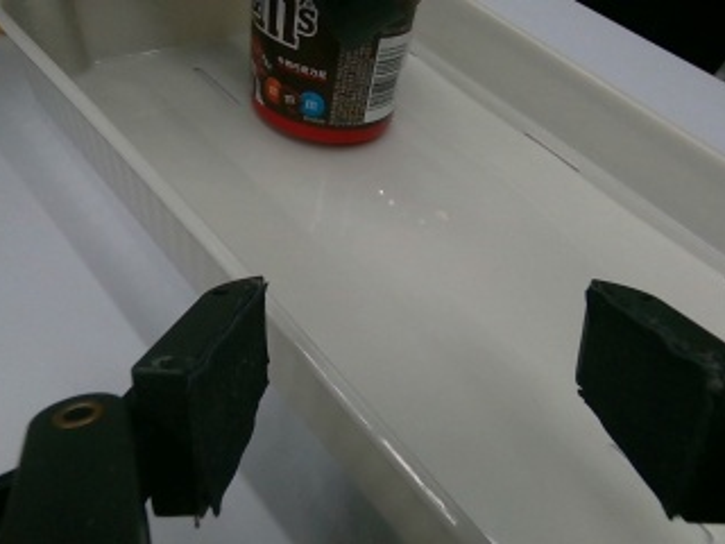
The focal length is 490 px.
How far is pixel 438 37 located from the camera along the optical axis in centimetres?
27.9

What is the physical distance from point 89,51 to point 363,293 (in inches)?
6.48

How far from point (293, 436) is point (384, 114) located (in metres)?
0.140

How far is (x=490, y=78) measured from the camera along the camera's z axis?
265mm

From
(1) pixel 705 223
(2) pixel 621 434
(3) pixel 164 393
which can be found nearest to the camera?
(3) pixel 164 393

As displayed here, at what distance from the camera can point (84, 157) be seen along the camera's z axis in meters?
0.181

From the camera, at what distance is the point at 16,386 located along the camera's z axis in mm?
133

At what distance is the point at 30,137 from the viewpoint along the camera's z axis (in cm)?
19.0

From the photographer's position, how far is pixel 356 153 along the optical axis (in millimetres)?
217

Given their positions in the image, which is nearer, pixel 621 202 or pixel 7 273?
pixel 7 273

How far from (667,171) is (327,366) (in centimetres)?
19.5

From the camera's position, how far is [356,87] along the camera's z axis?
7.63 inches

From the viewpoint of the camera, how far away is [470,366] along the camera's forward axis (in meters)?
0.160

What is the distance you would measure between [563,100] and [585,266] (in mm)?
93

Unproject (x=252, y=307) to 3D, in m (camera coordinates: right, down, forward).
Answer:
(-0.018, 0.006, 0.082)

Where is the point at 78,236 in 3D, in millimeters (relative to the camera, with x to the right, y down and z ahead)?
(-95, -12, 166)

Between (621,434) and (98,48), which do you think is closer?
(621,434)
